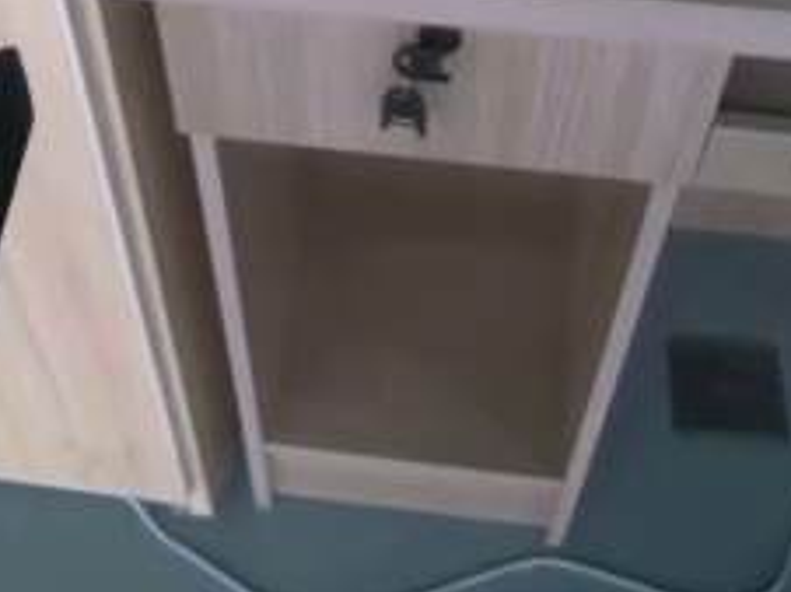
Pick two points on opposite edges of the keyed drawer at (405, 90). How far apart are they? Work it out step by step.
True span ≈ 27.3 cm
Endpoints: (170, 69), (707, 118)
Span in the image = √((707 − 170)² + (118 − 69)²) = 539 px
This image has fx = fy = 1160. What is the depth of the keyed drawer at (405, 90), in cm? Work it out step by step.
Depth = focal length × true span / span in the image = 1160 × 27.3 / 539 = 58.8 cm
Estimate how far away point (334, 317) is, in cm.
102.3
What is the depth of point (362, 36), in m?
0.56
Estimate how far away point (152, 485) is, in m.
0.94
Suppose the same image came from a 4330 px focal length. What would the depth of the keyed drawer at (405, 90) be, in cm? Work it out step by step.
Depth = focal length × true span / span in the image = 4330 × 27.3 / 539 = 219.3 cm
